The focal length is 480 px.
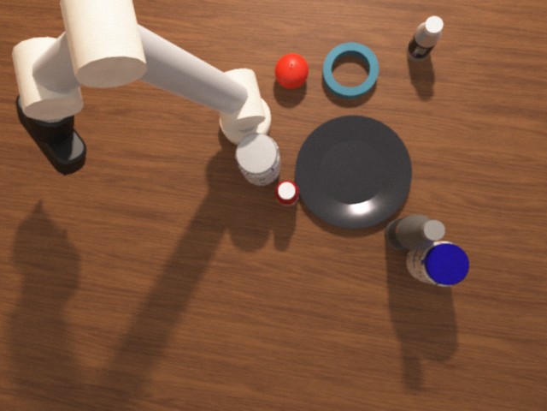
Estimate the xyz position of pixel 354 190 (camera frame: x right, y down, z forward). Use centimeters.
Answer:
(15.9, -3.0, 96.9)

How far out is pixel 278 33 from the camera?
1.008 meters

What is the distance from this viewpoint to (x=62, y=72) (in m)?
0.558

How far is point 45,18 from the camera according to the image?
1.033m

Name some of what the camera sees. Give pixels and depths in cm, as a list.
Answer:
- bottle [286,193]: 88.3 cm
- jar [258,158]: 84.6 cm

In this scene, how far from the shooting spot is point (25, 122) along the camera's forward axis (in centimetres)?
76.7

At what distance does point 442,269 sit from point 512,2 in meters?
0.569

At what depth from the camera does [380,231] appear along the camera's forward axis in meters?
0.964

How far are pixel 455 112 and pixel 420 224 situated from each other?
0.330 m

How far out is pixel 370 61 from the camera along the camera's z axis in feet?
3.185

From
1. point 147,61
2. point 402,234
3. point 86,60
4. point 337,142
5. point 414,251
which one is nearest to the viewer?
point 86,60

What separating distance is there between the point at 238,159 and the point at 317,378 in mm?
450

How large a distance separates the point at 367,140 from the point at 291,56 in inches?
8.82

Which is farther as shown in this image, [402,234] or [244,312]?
[244,312]

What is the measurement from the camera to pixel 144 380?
955mm

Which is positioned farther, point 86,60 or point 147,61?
point 147,61

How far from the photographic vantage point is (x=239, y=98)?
0.789 meters

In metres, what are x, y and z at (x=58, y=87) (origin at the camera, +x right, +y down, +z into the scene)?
(-0.272, -0.149, 0.594)
